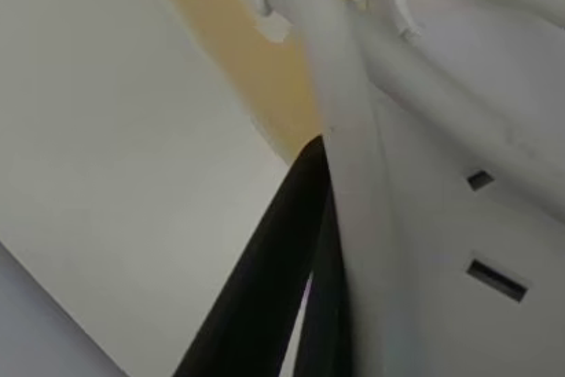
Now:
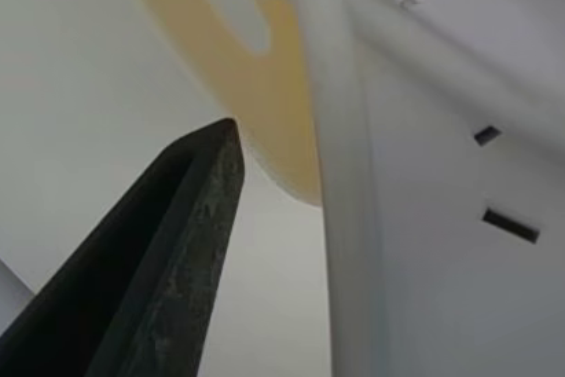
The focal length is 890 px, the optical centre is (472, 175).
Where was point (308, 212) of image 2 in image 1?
hidden
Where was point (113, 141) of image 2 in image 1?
[113, 120]
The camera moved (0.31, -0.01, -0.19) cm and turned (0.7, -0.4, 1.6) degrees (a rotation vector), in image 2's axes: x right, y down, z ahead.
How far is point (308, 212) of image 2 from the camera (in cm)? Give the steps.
In image 1: hidden, so can't triangulate
Estimated depth: about 33.3 cm
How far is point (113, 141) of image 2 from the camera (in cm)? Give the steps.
In image 1: (113, 120)
Lens distortion: small
Corrected for the turn = (113, 120) rotated by (-0.7, 0.4, -1.6) degrees = (119, 141)
Shift in x = 119 - 113 = 6 px, too small to triangulate
Estimated depth: about 32.6 cm
